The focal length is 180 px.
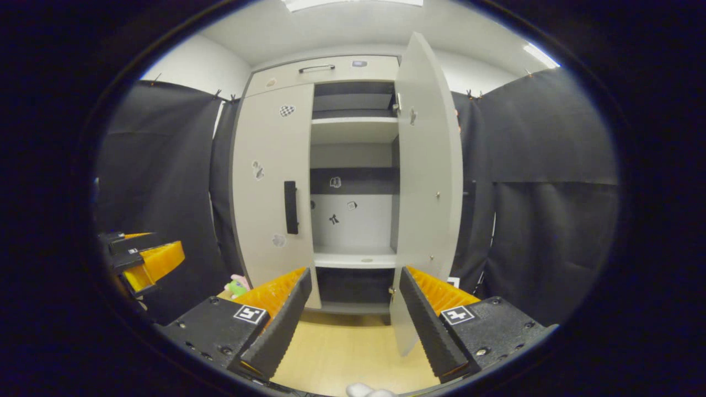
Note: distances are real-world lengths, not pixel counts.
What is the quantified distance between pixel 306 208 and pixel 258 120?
1.104 ft

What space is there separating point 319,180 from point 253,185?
1.183 feet

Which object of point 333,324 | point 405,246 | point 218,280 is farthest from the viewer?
point 218,280

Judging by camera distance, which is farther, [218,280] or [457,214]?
[218,280]

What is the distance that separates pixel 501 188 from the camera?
0.807m

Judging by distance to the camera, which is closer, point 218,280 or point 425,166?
point 425,166

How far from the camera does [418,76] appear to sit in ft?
0.710

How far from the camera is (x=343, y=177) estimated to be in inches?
29.75

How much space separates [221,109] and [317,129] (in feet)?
3.192

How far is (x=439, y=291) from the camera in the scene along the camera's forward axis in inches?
3.80

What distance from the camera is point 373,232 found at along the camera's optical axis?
0.784m

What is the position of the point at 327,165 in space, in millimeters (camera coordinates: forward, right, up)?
(718, -114, 176)

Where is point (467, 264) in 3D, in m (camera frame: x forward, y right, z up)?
(0.986, 0.786, -0.490)

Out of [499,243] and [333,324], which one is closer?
[333,324]

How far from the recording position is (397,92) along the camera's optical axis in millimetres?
379

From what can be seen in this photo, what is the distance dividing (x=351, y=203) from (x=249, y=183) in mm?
447

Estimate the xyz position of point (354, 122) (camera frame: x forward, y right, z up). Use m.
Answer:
(0.415, -0.002, 0.237)

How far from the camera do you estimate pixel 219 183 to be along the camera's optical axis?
2.826 ft

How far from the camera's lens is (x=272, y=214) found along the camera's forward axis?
1.470ft

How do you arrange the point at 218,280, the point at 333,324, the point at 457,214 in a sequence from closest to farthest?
the point at 457,214 < the point at 333,324 < the point at 218,280

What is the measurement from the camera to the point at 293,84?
40.5cm

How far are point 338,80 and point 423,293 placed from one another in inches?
22.64

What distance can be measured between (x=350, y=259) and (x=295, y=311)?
498mm
